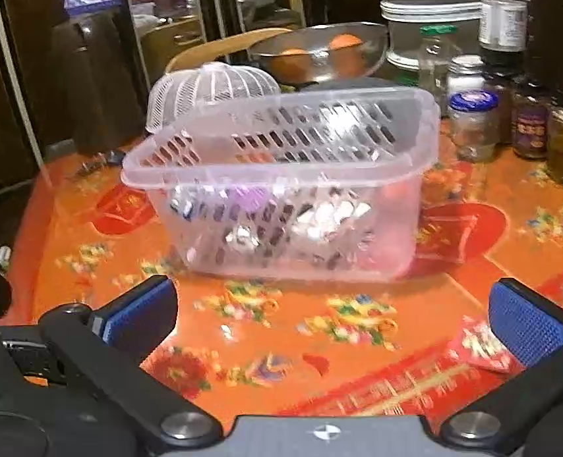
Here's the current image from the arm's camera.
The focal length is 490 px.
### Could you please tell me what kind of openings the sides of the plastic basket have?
Rows of slanted slots

### Would you say the metal bowl at x=320, y=50 sits under 47 cm away from the camera? Write 1 for yes and 0 for no.
0

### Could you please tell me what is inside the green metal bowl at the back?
The bowl is silver, not green; it holds orange round items

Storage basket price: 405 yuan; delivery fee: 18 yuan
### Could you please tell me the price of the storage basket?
405 yuan

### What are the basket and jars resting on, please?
A table with a bright covering

